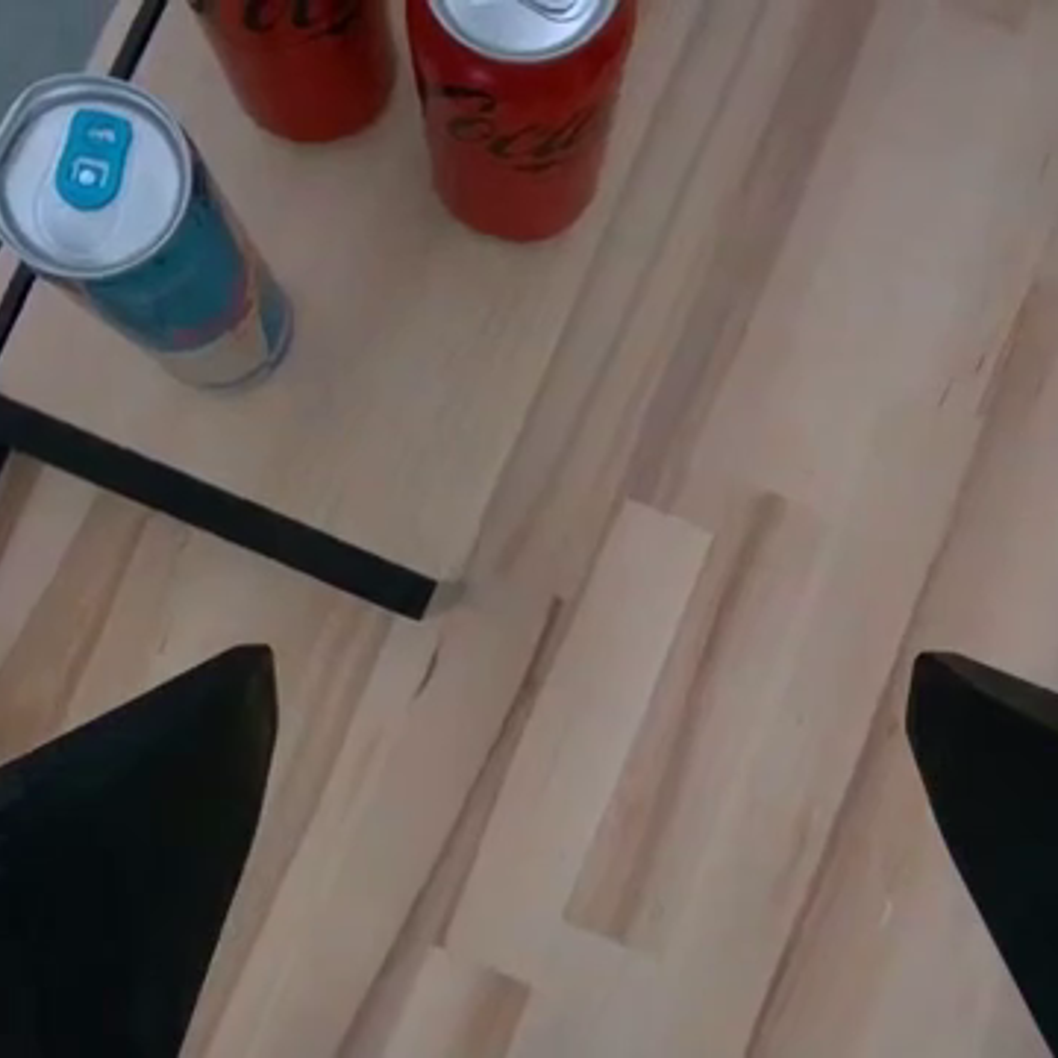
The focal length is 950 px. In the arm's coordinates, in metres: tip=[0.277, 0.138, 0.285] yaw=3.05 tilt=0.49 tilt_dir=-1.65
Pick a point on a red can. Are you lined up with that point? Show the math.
Red can: pixel (515, 57)
Where the gripper would land: (563, 683)
Offset right in the picture ~ -0.015 m
Offset up in the picture ~ 0.164 m
Picture right, in the arm's axes = (cos(yaw), sin(yaw)) = (cos(3.05), sin(3.05)) = (-0.996, 0.091)
Picture up, in the arm's axes = (-sin(yaw), cos(yaw)) = (-0.091, -0.996)
Move = offset right * picture right + offset up * picture up = -0.015 * (-0.996, 0.091) + 0.164 * (-0.091, -0.996) = (0.000, -0.165) m
New position = tip + move = (0.277, 0.138) + (0.000, -0.165) = (0.277, -0.027) m
Distance to move = sqrt(0.000**2 + (-0.165)**2) = 0.165 m
Lined up (within 0.02 m)? 0.165 >= 0.02, so no
